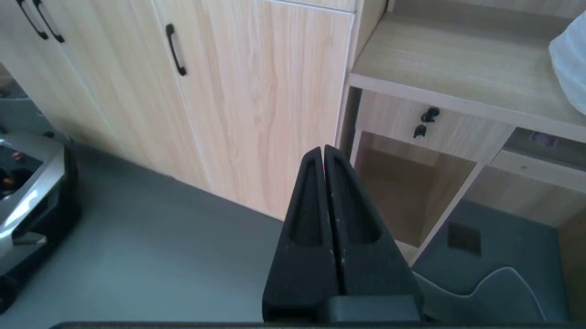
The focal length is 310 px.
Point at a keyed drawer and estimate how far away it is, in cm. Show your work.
Pixel: (461, 135)
Edge pixels: (359, 110), (502, 145)
Apparent size = √((502 - 359)² + (145 - 110)²) = 147 px
Physical size ≈ 24.9 cm
Distance from the camera = focal length · physical size / apparent size = 310 · 24.9 / 147 = 52.5 cm
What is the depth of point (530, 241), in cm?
97.9
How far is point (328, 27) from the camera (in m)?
0.481
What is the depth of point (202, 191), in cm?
106.8
